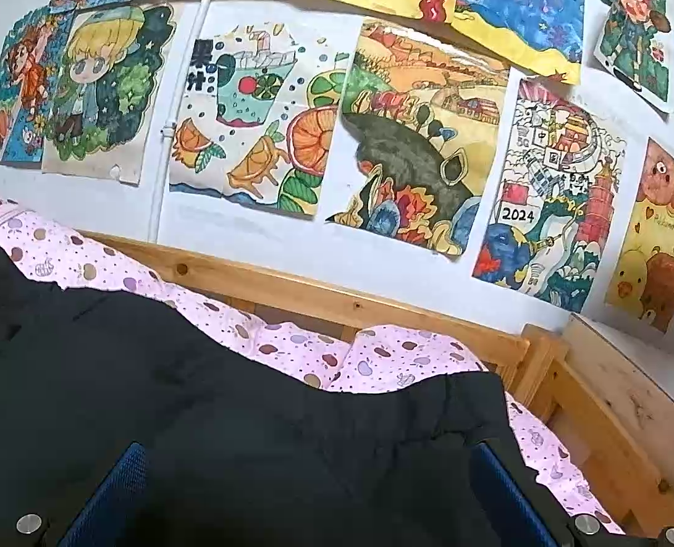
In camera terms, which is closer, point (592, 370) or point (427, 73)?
point (592, 370)

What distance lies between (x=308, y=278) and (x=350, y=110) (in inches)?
10.97

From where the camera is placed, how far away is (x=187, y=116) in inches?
22.50

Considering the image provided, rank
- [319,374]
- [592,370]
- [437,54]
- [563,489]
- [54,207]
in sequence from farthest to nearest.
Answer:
1. [54,207]
2. [437,54]
3. [592,370]
4. [319,374]
5. [563,489]

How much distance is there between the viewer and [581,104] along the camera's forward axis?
0.542 meters

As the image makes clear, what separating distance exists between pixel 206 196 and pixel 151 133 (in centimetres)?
16.0

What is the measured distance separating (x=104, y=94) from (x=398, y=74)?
0.515 m

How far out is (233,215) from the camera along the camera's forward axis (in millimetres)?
614

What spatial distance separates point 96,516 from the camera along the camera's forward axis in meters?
0.060

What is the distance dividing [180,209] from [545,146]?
0.638 m

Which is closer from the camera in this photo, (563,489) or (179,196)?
(563,489)

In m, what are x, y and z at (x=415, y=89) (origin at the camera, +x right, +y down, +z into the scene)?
(0.129, -0.299, 0.557)

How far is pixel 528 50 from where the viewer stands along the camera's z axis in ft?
1.707

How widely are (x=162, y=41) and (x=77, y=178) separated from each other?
0.305 meters

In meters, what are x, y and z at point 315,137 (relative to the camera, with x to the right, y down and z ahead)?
(-0.030, -0.219, 0.582)

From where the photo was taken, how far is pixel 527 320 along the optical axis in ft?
2.117

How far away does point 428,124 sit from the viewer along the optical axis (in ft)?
1.866

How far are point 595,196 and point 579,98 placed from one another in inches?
7.21

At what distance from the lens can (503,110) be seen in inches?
21.96

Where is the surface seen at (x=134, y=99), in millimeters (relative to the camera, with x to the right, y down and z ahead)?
(-345, -326, 560)

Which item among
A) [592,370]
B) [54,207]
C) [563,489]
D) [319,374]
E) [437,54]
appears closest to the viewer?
[563,489]

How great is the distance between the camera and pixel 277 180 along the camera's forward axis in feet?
1.965

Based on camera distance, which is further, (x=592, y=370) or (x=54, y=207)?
(x=54, y=207)
